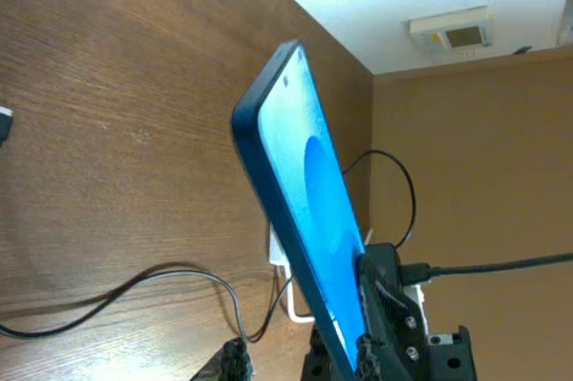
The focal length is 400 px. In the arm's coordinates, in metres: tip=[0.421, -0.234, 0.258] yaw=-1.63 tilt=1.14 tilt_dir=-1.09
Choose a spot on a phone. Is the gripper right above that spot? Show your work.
Phone: at (309, 209)
Going straight down, the gripper lands: left of the image
Gap right in the image: about 0.031 m
Gap up in the image: about 0.039 m
Image right, in the arm's axes = (cos(yaw), sin(yaw)) = (cos(-1.63), sin(-1.63)) = (-0.059, -0.998)
Image up, in the arm's axes = (-sin(yaw), cos(yaw)) = (0.998, -0.059)
Move = gap right * image right + gap up * image up = 0.031 * (-0.059, -0.998) + 0.039 * (0.998, -0.059) = (0.037, -0.033) m
New position = tip + move = (0.421, -0.234) + (0.037, -0.033) = (0.458, -0.267) m
Distance to move = sqrt(0.037^2 + (-0.033)^2) = 0.050 m
Lined up (within 0.02 m)? 0.050 >= 0.02, so no
